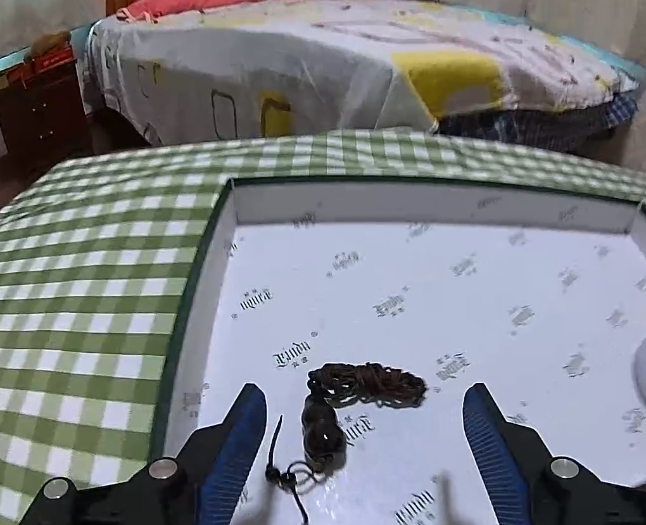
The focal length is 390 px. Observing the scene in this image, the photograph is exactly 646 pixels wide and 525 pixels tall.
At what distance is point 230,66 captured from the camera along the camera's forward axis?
63.1cm

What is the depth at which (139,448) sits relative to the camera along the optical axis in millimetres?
145

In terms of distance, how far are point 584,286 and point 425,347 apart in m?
0.128

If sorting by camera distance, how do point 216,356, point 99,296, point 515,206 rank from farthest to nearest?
point 515,206, point 99,296, point 216,356

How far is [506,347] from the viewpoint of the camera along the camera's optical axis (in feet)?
0.599

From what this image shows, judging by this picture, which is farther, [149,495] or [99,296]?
[99,296]

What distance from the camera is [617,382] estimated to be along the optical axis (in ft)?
0.524

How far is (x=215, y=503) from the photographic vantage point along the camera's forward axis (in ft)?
0.233

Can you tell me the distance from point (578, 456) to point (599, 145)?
173.0 cm

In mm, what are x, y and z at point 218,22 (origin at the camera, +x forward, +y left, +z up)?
(741, 249, 542)

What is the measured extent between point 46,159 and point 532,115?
1992 millimetres

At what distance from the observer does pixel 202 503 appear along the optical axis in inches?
2.59

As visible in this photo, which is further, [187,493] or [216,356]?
[216,356]

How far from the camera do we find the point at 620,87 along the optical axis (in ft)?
3.312

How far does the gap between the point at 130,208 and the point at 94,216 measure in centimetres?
3.6

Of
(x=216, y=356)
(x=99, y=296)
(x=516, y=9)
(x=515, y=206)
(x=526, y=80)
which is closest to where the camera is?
(x=216, y=356)

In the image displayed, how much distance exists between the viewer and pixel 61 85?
54.86 inches

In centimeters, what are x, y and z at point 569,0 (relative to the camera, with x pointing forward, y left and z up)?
(108.7, -94.6, 111.1)

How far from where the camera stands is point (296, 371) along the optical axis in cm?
17.5

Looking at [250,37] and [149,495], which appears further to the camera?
[250,37]

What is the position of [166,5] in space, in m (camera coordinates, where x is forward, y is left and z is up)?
(1.426, 0.760, 1.202)

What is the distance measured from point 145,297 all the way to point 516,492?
20.9cm

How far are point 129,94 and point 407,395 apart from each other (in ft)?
4.691
